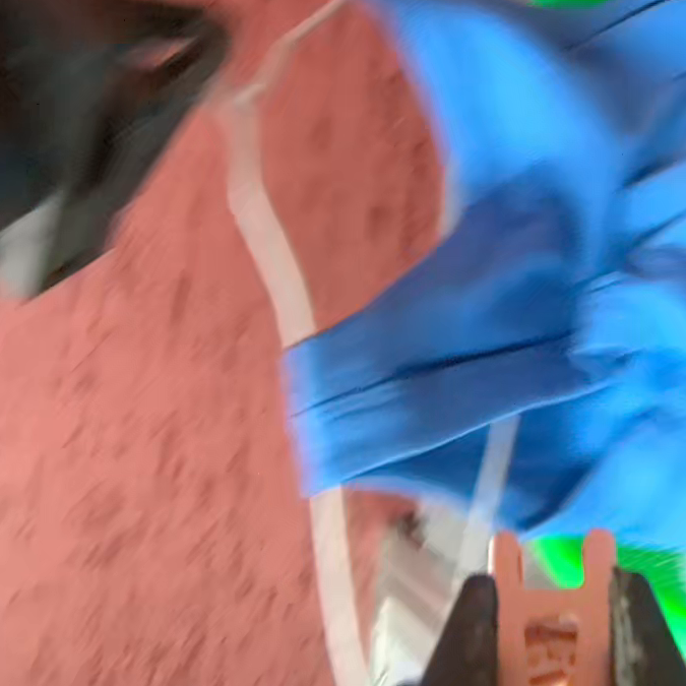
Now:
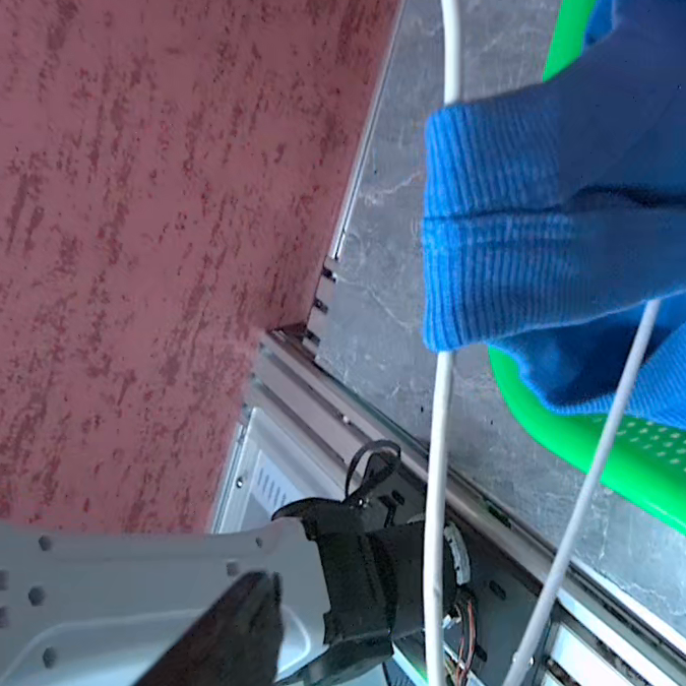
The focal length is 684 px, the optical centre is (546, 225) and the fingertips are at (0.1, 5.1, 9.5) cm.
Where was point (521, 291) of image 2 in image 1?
[363, 441]
